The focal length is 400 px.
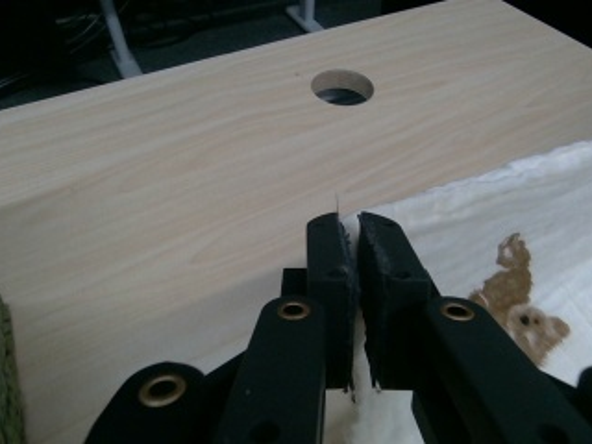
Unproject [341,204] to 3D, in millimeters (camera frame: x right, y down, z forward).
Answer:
(27, -11, 241)

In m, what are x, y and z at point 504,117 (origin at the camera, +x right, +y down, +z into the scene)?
(0.158, -0.079, 0.296)

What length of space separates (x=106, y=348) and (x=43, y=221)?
0.299 ft

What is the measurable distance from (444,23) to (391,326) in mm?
394

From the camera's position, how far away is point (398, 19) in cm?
38.4

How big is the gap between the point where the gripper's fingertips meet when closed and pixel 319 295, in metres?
0.036

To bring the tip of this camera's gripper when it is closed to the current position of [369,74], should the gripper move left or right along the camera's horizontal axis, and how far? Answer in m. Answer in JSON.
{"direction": "right", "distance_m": 0.045}

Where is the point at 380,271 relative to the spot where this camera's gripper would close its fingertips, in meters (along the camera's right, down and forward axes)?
(0.002, 0.003, -0.031)

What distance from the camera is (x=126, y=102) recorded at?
29.6cm

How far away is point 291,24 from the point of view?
1.742 metres

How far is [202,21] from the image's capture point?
5.586ft

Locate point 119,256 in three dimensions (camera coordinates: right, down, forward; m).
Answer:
(-0.093, 0.018, 0.217)

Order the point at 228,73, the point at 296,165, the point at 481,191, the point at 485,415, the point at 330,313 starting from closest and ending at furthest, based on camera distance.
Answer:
the point at 485,415 < the point at 330,313 < the point at 481,191 < the point at 296,165 < the point at 228,73

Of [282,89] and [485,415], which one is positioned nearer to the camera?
[485,415]

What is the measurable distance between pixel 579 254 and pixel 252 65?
0.267m

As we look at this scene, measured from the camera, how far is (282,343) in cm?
6.4

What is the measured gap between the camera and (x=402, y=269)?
0.080 m

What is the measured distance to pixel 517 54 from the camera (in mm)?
352

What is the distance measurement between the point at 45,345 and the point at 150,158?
0.124 metres

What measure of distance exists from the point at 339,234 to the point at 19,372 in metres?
0.166

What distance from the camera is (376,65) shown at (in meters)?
0.334

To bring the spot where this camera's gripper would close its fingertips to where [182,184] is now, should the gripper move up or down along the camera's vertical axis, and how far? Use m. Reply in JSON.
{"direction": "up", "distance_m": 0.031}

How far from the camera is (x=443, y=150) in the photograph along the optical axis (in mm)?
271

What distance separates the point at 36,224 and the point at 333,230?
0.199 m

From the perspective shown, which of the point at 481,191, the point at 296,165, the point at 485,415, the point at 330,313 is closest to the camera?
the point at 485,415

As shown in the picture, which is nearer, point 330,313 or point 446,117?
point 330,313

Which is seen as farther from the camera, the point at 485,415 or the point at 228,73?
the point at 228,73
